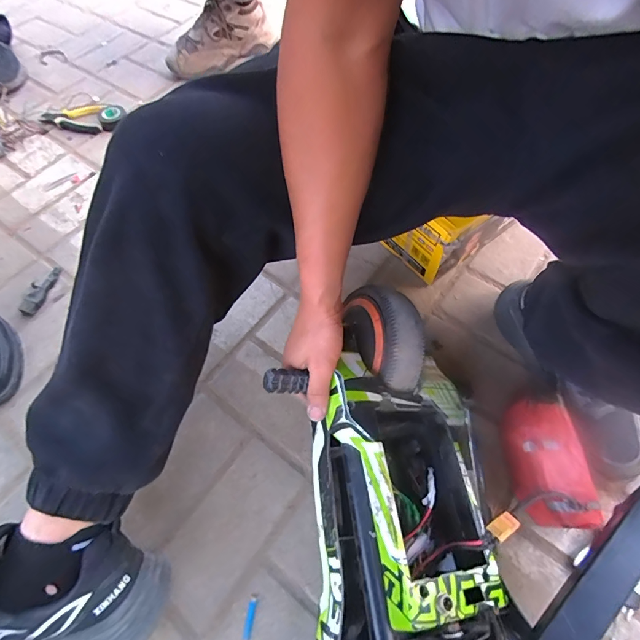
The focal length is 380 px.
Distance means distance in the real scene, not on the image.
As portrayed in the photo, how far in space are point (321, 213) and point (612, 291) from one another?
0.231 meters

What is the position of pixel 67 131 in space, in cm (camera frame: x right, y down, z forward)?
(-53.8, -40.3, 81.2)

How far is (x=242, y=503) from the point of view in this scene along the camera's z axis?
0.461 meters

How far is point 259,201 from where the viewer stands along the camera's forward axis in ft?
1.173

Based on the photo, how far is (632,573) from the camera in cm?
29.4

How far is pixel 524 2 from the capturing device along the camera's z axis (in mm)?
227

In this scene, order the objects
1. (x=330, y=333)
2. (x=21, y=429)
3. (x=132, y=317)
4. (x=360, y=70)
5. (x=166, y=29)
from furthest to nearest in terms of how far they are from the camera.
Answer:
(x=166, y=29)
(x=21, y=429)
(x=330, y=333)
(x=132, y=317)
(x=360, y=70)

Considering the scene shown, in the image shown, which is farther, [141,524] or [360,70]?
[141,524]

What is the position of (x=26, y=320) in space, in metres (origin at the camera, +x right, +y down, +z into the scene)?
(-0.464, 0.000, 0.601)

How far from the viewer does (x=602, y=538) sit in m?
0.314

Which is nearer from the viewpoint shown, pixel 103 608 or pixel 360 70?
pixel 360 70

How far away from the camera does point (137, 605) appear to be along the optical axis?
0.355 metres

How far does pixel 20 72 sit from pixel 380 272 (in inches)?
38.54

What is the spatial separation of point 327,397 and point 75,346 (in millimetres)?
229

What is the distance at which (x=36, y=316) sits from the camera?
595mm

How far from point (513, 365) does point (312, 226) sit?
0.367 meters

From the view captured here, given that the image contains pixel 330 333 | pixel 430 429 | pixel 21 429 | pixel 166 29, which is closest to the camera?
pixel 330 333

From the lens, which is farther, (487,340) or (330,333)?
(487,340)

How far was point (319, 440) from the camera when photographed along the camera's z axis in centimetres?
39.5

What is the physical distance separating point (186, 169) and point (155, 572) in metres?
0.387

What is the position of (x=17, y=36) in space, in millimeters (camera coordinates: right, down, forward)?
(-762, -714, 958)

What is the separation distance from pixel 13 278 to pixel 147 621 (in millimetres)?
570

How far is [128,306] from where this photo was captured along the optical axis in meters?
0.329
